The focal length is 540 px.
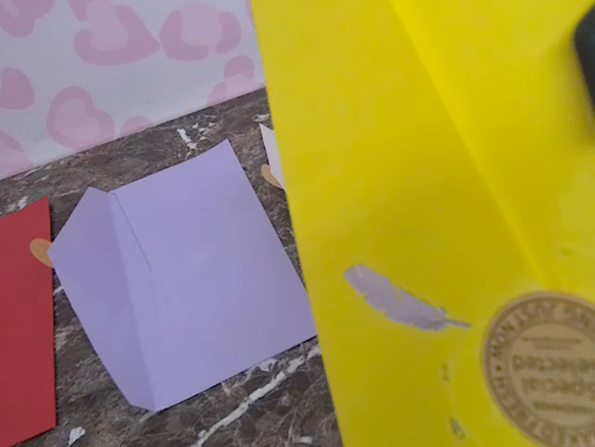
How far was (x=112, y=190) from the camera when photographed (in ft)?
1.585

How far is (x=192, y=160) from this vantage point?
48.6 centimetres

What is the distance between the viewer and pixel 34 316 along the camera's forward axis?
1.283 feet

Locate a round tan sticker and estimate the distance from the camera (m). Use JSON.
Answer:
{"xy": [565, 372], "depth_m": 0.078}

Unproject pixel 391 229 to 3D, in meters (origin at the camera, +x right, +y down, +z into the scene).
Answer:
(0.017, 0.001, 0.096)

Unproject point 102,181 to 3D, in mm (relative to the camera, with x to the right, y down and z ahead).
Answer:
(-168, -32, 496)

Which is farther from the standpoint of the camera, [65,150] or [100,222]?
[65,150]

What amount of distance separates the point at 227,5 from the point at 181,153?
0.143 m

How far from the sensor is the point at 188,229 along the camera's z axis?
1.391 ft

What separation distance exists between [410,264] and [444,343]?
1.4 centimetres

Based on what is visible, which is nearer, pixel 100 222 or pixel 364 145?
pixel 364 145

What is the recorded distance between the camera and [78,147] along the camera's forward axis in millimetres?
569

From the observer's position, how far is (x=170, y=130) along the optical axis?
0.531 metres

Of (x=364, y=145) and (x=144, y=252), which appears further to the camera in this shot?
(x=144, y=252)

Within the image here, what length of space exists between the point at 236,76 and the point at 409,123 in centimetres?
50.2

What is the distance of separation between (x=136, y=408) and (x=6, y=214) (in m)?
0.248

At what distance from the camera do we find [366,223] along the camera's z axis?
9.8 cm

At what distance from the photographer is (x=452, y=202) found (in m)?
0.089
